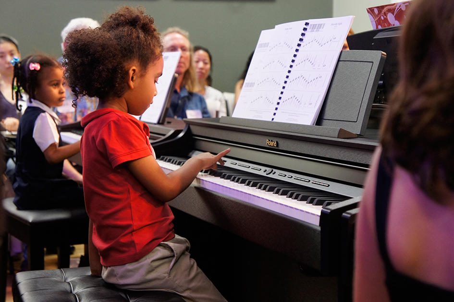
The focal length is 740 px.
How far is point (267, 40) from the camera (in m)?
2.267
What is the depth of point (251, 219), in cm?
183.7
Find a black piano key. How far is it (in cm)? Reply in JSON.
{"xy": [312, 195], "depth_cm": 176.7}
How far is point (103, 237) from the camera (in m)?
1.840
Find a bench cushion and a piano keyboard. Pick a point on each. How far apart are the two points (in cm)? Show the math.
Bench cushion: at (77, 288), depth: about 186.8 cm
Piano keyboard: at (263, 187), depth: about 187.9 cm
Gap in the image plane: about 53.4 cm
Depth gap = 187.9 - 186.8 = 1.1 cm
Distance = sqrt(gap in the image plane^2 + depth gap^2) = sqrt(53.4^2 + 1.1^2) = 53.4 cm
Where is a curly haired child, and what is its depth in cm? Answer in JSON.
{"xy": [130, 161], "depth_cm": 178.8}
